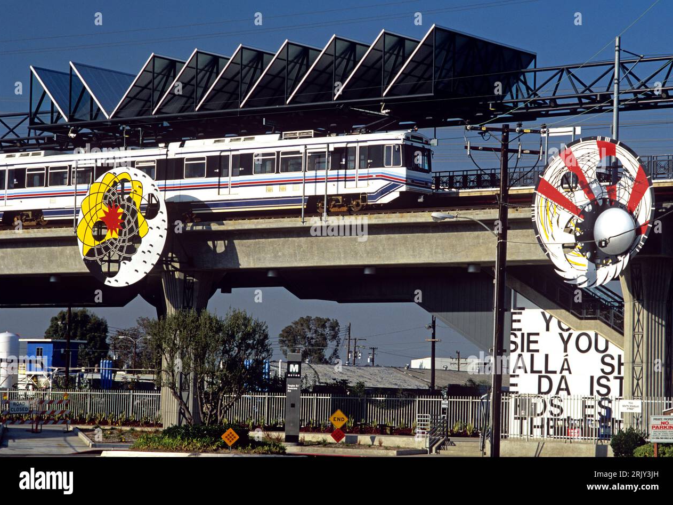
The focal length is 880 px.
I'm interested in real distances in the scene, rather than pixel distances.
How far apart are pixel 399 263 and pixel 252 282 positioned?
47.0ft

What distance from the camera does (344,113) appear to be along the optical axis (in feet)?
169

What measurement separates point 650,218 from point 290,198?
16952mm

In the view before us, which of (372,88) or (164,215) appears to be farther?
(372,88)

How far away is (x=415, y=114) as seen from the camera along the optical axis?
51425mm

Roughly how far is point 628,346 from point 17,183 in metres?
33.9

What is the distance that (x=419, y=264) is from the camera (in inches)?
1492

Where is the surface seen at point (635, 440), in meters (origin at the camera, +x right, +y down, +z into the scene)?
(10.55, 6.61, 30.86)

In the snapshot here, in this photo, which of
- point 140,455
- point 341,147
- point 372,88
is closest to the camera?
point 140,455

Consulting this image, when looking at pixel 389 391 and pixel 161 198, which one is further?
pixel 389 391

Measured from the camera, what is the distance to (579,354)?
39.5 metres

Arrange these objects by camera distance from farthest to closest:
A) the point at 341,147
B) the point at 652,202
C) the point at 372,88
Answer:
1. the point at 372,88
2. the point at 341,147
3. the point at 652,202

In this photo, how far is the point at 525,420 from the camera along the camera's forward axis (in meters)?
36.7

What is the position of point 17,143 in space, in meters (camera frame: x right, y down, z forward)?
(-23.08, -7.87, 63.56)

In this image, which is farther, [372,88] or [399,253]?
[372,88]

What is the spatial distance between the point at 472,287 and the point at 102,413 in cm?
1996

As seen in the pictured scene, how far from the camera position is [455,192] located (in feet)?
138

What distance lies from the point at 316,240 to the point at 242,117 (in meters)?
16.2

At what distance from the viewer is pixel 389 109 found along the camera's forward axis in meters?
50.4

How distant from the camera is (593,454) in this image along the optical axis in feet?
108

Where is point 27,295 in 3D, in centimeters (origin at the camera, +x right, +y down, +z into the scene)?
(-2061, 284, 5853)

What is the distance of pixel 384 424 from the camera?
39.7 meters

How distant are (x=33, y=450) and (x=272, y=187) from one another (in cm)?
1780
